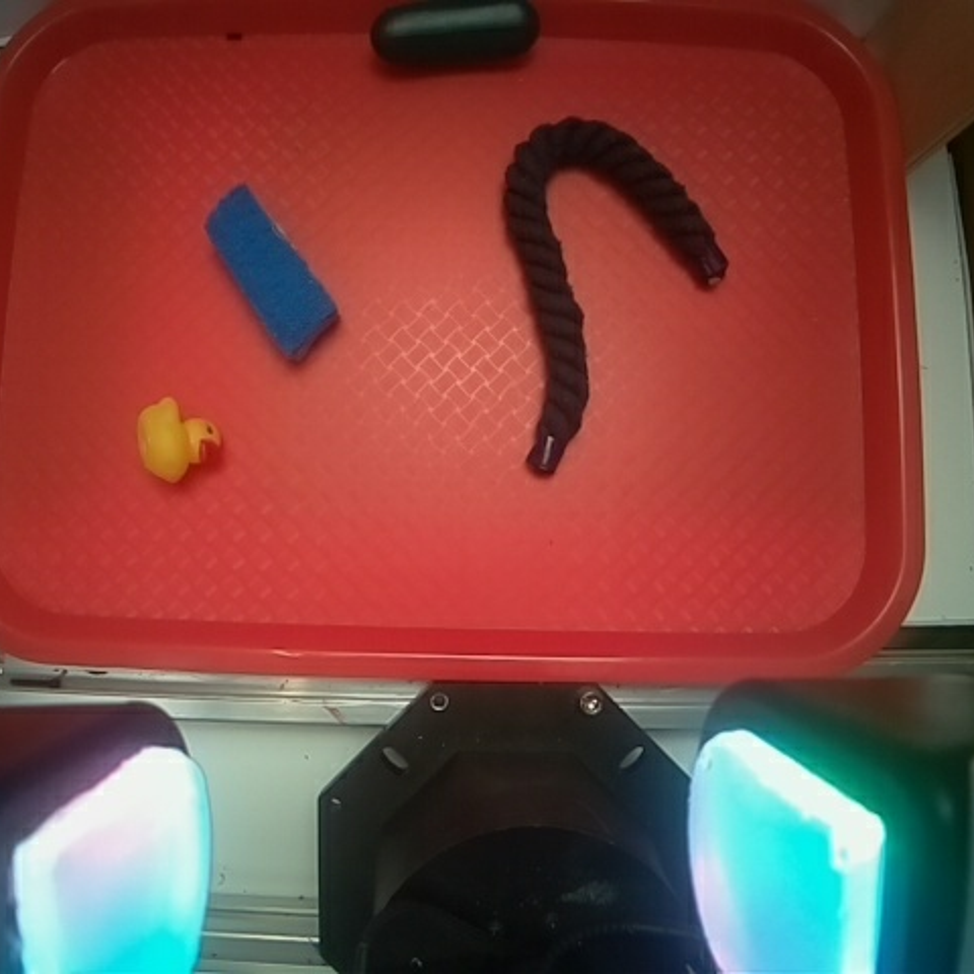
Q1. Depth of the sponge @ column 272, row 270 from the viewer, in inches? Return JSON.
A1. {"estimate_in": 10.6}

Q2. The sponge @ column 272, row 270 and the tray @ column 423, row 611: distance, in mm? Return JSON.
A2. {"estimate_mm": 153}

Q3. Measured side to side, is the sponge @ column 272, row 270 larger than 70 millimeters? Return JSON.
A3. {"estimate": false}

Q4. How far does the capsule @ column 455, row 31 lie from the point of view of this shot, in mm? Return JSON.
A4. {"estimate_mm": 282}

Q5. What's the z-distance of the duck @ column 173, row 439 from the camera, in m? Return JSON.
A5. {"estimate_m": 0.262}

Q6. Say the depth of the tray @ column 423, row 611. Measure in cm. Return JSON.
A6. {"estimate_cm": 28.2}

